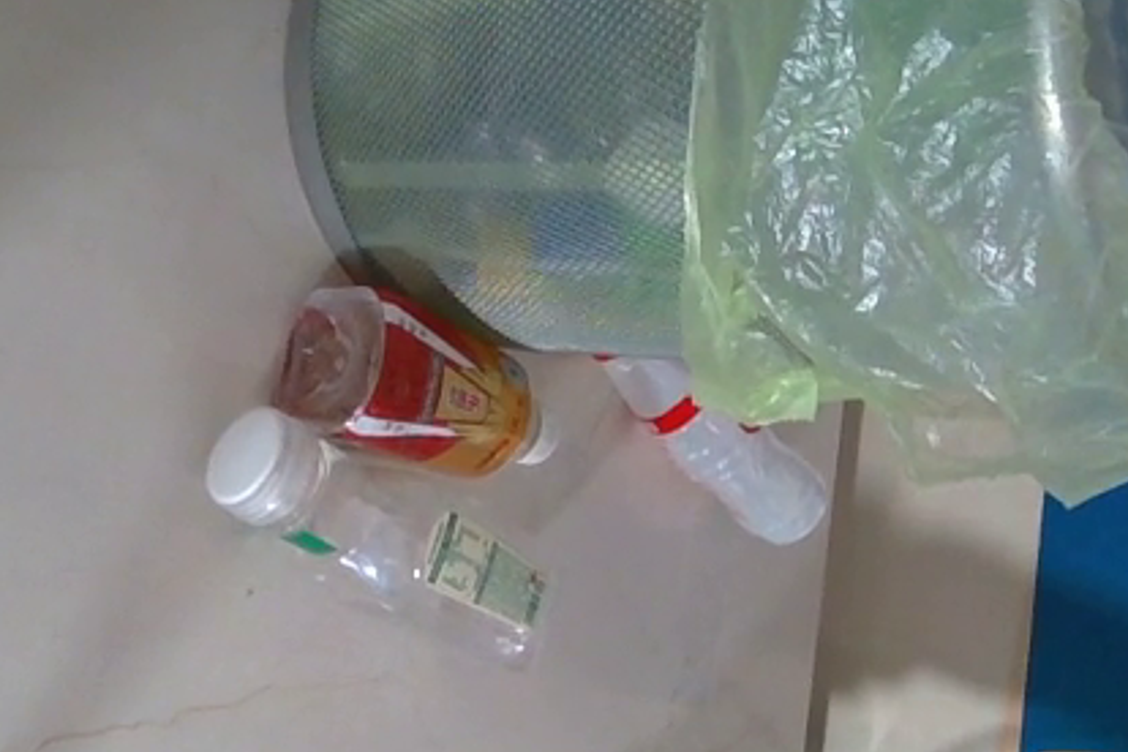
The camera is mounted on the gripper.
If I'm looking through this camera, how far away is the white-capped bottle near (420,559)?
406 mm

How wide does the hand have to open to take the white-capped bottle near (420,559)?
48 mm

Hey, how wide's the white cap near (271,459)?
40 mm

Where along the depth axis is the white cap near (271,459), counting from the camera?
369 mm

